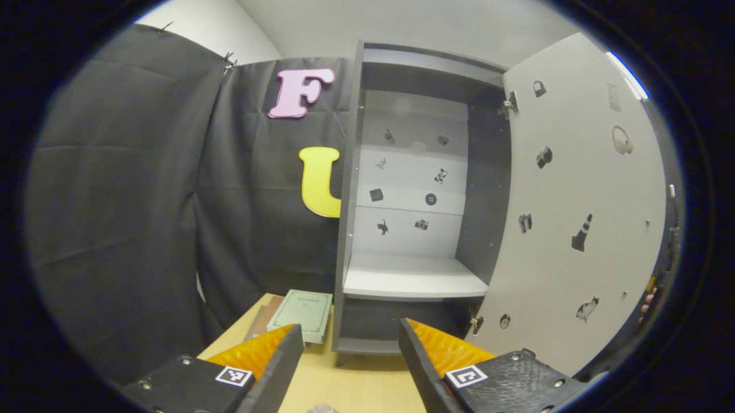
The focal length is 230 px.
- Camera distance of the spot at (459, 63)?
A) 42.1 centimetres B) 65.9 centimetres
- A
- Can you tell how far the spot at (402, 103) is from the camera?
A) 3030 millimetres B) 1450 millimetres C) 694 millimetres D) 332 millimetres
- C
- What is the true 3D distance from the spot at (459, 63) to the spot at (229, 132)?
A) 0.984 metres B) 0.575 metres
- A
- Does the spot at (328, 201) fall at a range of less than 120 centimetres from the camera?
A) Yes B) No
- A
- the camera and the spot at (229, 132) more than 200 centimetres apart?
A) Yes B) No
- B
